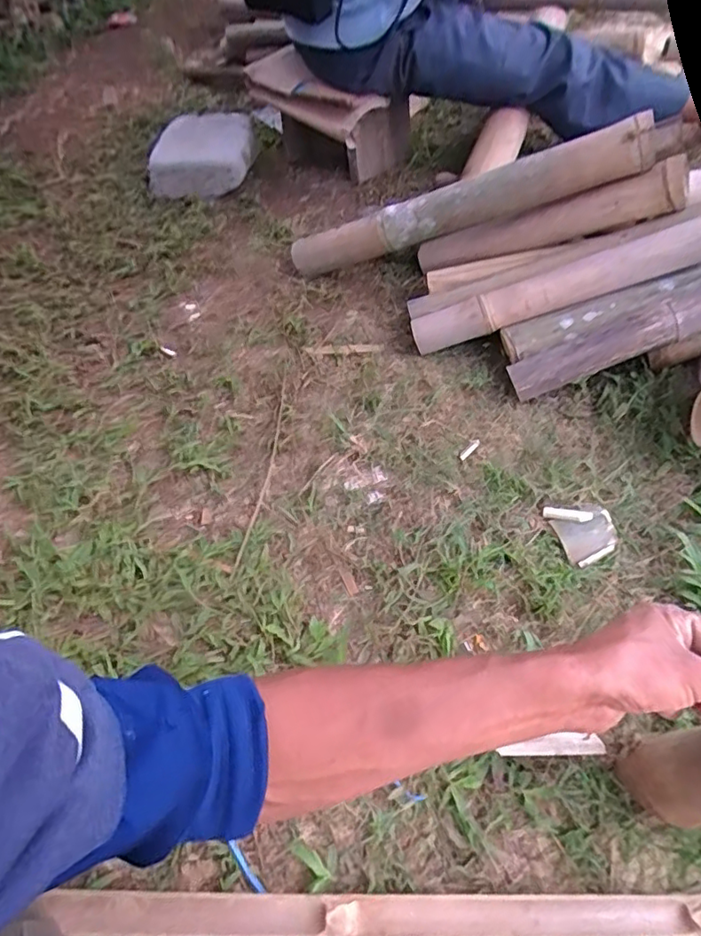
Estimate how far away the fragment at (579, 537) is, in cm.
68.7
